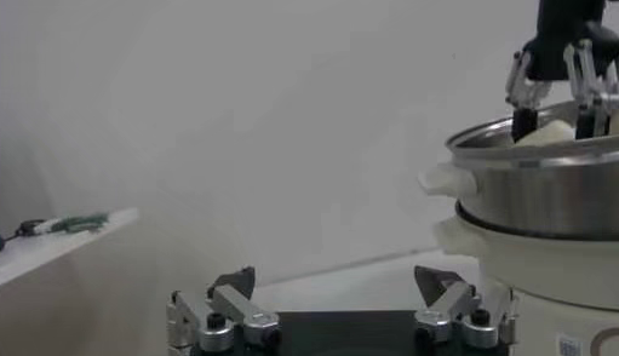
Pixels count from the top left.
- Estimate the camera's range to point (182, 32). (Unit: mm) A rough figure will do.
- 713 millimetres
- Check whether the distance from the camera to point (212, 246) is below 2000 millimetres. Write 1 for yes and 0 for no.
- 1
- I'm trying to figure out if point (284, 281) or point (601, 6) is closer to the camera. Which?
- point (601, 6)
